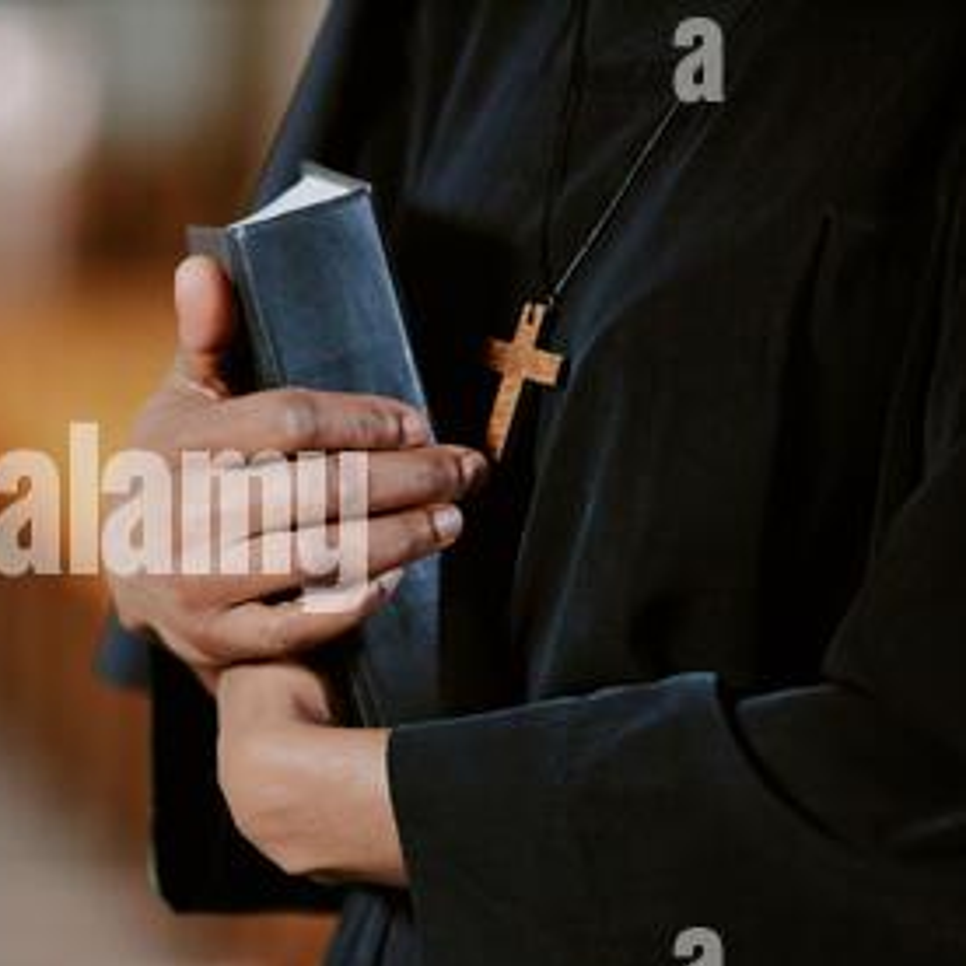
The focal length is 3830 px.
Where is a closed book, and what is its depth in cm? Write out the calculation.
Pixel: (337, 348)
Edges: (295, 187), (414, 719)
Span in the image = sqrt((414 - 295)^2 + (719 - 187)^2) = 545 px
Actual span ≈ 17.3 cm
Depth = focal length * actual span / span in the image = 3830 * 17.3 / 545 = 121.6 cm
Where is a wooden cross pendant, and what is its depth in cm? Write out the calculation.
Pixel: (519, 372)
Edges: (491, 456), (540, 306)
Span in the image = sqrt((540 - 491)^2 + (456 - 306)^2) = 158 px
Actual span ≈ 5.1 cm
Depth = focal length * actual span / span in the image = 3830 * 5.1 / 158 = 123.6 cm
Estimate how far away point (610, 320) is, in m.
1.185
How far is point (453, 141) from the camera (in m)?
1.311
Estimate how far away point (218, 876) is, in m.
1.398
